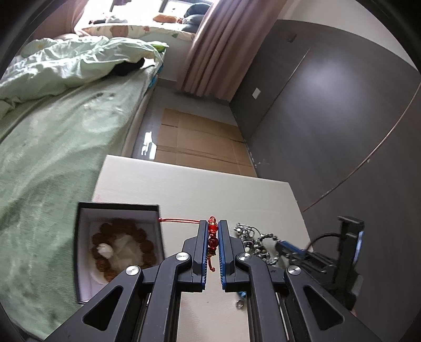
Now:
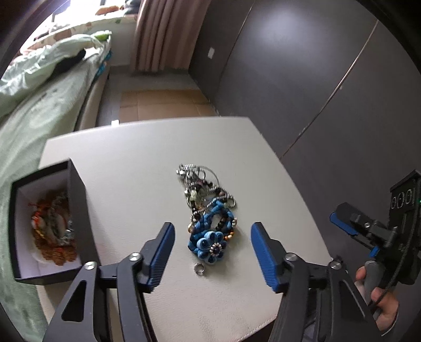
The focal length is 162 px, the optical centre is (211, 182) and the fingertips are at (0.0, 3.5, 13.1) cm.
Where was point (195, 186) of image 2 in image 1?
[248, 244]
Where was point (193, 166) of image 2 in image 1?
[248, 227]
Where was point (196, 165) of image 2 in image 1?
[249, 226]
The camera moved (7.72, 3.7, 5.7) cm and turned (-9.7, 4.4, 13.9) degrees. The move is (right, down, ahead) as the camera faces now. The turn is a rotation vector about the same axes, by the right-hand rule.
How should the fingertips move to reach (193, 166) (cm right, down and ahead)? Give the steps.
Same point in image 1: (248, 227)
Lens distortion: small
Corrected for the turn = (248, 227) rotated by (9.7, -4.4, -13.9) degrees = (240, 190)
Parallax in x = 240 - 193 = 47 px
Pixels from centre = 240 - 211 = 29 px
Depth = (focal length * move right - pixels from centre * move ahead) / parallax = (162 * 7.72 - 29 * 5.7) / 47 = (1250.64 - 165.3) / 47 = 1085.34 / 47 = 23.1 cm
Right of the camera = (x - centre x) * depth / focal length = (193 - 211) * 23.1 / 162 = -2.6 cm
Down from the camera = (y - centre y) * depth / focal length = (166 - 182) * 23.1 / 162 = -2.3 cm
From the fingertips = (right, down, depth) - fingertips = (-2.6, -2.3, 23.1) - (0.0, 3.5, 13.1) = (-2.6, -5.8, 10.0) cm
Would closing now pinch that exact spot? no
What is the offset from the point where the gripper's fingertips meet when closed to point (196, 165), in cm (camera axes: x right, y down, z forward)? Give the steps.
Same point in image 1: (249, 226)
Lens distortion: small
Corrected for the turn = (249, 226) rotated by (9.7, -4.4, -13.9) degrees = (241, 189)
Parallax in x = 241 - 196 = 45 px
Pixels from centre = 241 - 211 = 30 px
Depth = (focal length * move right - pixels from centre * move ahead) / parallax = (162 * 7.72 - 30 * 5.7) / 45 = (1250.64 - 171) / 45 = 1079.64 / 45 = 24.0 cm
Right of the camera = (x - centre x) * depth / focal length = (196 - 211) * 24.0 / 162 = -2.2 cm
Down from the camera = (y - centre y) * depth / focal length = (165 - 182) * 24.0 / 162 = -2.5 cm
From the fingertips = (right, down, depth) - fingertips = (-2.2, -2.5, 24.0) - (0.0, 3.5, 13.1) = (-2.2, -6.0, 10.9) cm
Would closing now pinch that exact spot? no
